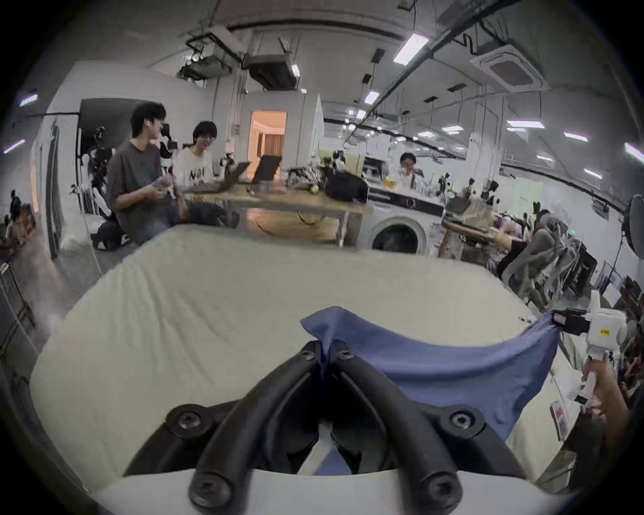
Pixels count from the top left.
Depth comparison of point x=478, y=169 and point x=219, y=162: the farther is point x=478, y=169.
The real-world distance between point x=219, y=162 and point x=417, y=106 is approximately 25 ft.
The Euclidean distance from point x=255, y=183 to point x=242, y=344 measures 3 ft.
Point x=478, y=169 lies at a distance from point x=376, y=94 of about 13 ft.
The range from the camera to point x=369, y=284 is 2 ft.
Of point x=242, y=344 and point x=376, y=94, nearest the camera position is point x=242, y=344.
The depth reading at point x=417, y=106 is 18 ft.
